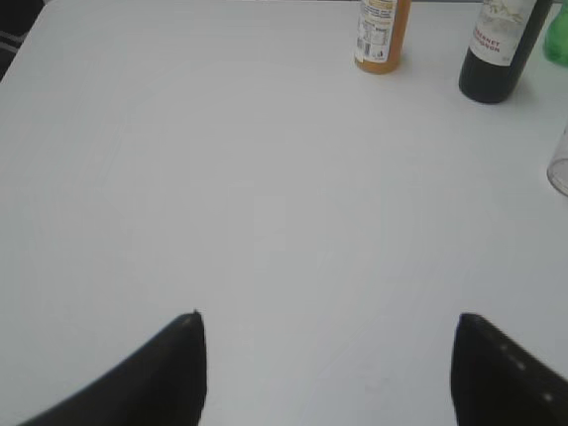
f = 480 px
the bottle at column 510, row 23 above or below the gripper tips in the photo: above
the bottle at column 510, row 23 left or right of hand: right
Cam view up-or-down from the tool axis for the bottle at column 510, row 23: up
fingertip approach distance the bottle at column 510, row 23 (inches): 15.0
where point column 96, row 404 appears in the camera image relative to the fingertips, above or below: below
